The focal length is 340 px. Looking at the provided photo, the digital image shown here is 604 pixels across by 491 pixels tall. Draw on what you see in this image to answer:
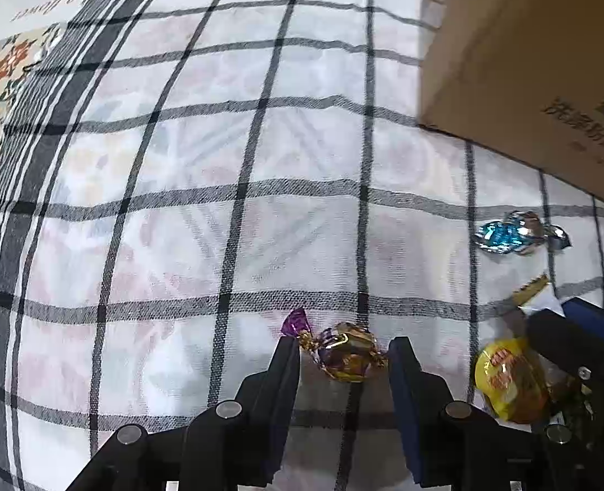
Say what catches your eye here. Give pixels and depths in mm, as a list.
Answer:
- yellow wrapped candy (512,380): 124 mm
- purple-and-gold wrapped candy (347,354): 116 mm
- checked cloth (239,162): 162 mm

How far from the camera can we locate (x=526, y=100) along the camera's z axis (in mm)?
125

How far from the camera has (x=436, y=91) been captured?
0.145 metres

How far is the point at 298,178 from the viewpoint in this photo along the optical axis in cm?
16.1

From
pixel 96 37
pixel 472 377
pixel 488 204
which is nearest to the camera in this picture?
pixel 472 377

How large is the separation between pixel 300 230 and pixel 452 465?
0.377ft

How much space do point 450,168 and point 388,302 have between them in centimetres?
8.3

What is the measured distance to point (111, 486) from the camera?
2.03 inches

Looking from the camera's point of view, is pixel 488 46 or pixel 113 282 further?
pixel 113 282

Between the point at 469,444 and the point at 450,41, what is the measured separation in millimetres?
167

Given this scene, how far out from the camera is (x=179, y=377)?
0.133m

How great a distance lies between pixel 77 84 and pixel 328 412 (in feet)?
0.813

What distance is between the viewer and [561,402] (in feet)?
0.405

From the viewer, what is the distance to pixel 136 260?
0.479ft

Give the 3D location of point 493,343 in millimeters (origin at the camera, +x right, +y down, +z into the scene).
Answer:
(86, 44, 133)

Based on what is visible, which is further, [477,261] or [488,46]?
[477,261]

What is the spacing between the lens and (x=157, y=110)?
169 millimetres

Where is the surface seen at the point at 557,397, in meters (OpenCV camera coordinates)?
(0.128, 0.077, 0.123)
